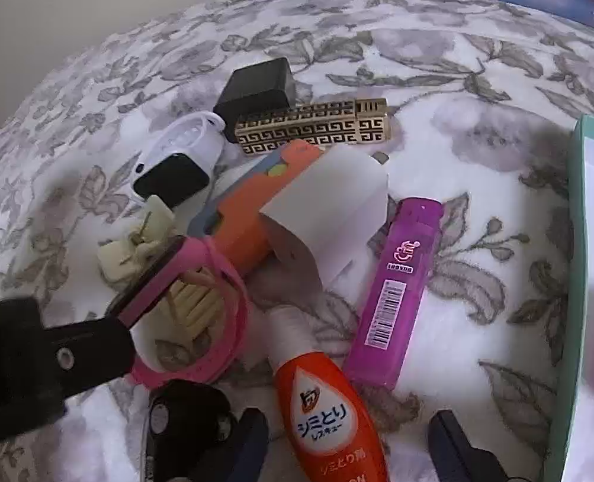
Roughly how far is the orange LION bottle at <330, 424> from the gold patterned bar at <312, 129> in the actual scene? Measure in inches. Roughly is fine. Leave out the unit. 5
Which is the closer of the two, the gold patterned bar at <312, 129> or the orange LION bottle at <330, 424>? orange LION bottle
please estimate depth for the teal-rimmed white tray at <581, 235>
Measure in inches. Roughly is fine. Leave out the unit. 4
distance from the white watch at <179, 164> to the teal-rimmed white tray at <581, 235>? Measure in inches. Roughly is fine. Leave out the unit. 7
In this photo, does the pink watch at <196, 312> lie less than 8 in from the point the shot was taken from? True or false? True.
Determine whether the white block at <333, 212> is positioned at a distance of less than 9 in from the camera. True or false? True.
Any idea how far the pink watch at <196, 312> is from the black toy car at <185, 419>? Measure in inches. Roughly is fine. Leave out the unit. 2
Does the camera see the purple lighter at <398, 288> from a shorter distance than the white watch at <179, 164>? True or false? True.
